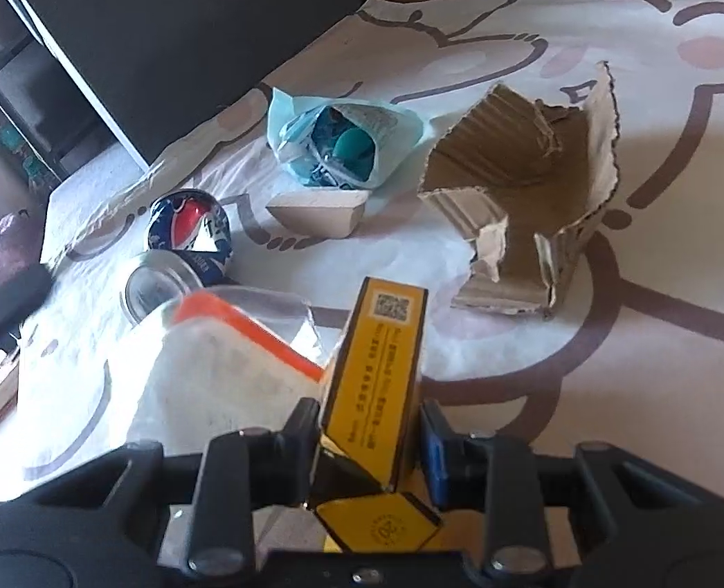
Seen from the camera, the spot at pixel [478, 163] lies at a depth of 8.7 in.
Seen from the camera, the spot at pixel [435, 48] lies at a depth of 17.5 in.
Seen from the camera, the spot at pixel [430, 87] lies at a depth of 15.1 in.
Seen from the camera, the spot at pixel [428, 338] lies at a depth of 8.3 in.
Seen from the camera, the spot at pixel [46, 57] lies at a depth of 38.3 in.
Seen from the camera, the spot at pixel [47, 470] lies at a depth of 10.9 in.
